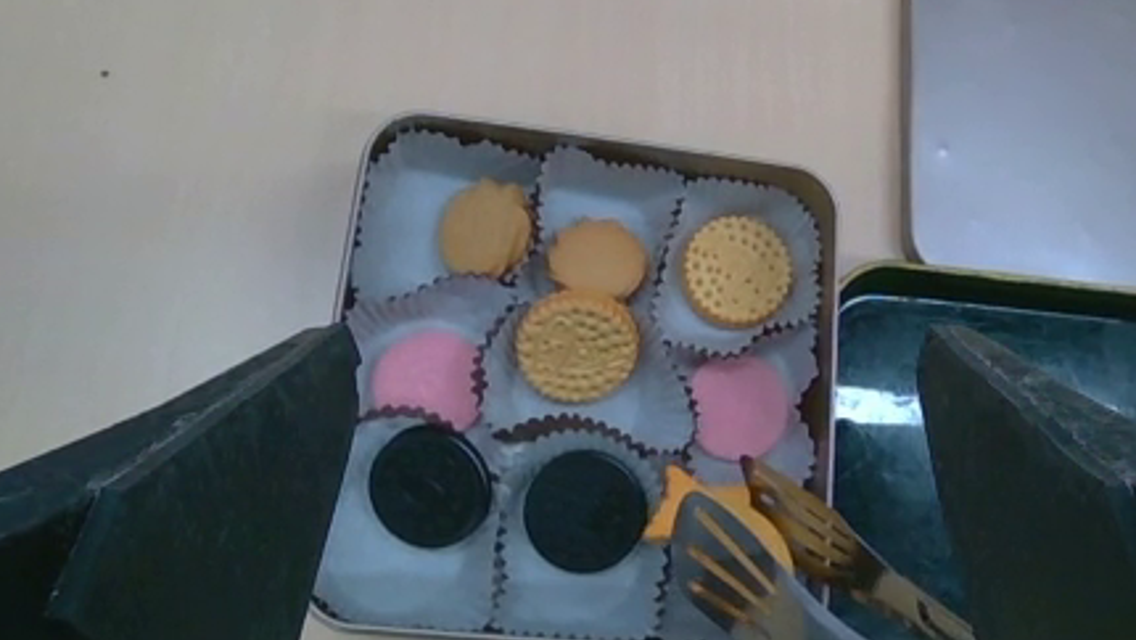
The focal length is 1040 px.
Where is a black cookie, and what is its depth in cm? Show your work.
Location: (585, 506)
Endpoints: (541, 555), (627, 469)
Apparent size = sqrt((627 - 541)**2 + (555 - 469)**2) = 122 px
True size ~ 4.4 cm
Distance = focal length * true size / apparent size = 1040 * 4.4 / 122 = 37.5 cm
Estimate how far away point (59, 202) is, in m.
0.395
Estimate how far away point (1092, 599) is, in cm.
9.1
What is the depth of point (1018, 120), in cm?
49.0
